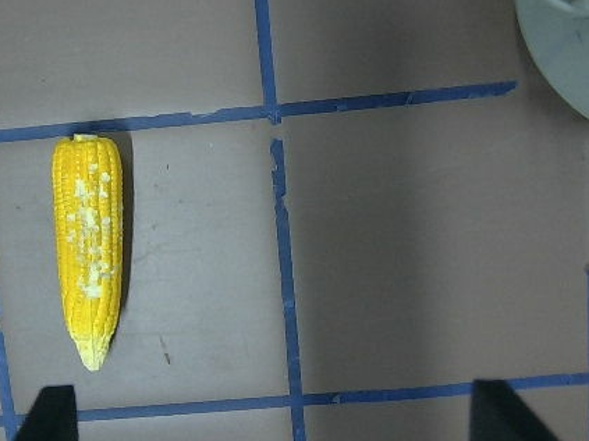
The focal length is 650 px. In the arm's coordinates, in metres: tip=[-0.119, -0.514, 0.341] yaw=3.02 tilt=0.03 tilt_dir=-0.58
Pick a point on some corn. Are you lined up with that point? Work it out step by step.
Corn: at (85, 170)
Where the gripper would land: (250, 196)
Gap right in the image ≈ -0.117 m
Gap up in the image ≈ 0.028 m
Image right, in the arm's axes = (cos(yaw), sin(yaw)) = (cos(3.02), sin(3.02)) = (-0.993, 0.121)
Image up, in the arm's axes = (-sin(yaw), cos(yaw)) = (-0.121, -0.993)
Move = gap right × image right + gap up × image up = -0.117 × (-0.993, 0.121) + 0.028 × (-0.121, -0.993) = (0.113, -0.042) m
Target = tip + move = (-0.119, -0.514) + (0.113, -0.042) = (-0.006, -0.556) m
Length of the move = √(0.113² + (-0.042)²) = 0.121 m
Lined up (within 0.02 m)? 0.121 ≥ 0.02, so no
